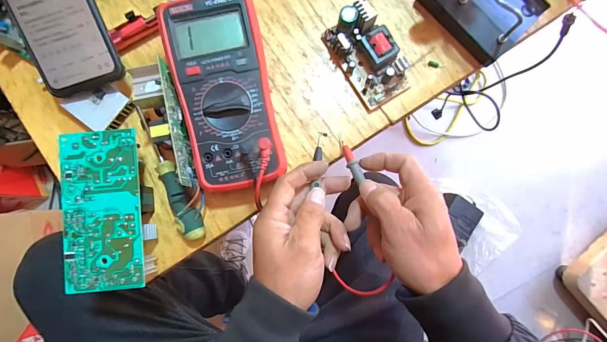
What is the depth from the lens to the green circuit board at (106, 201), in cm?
31.5
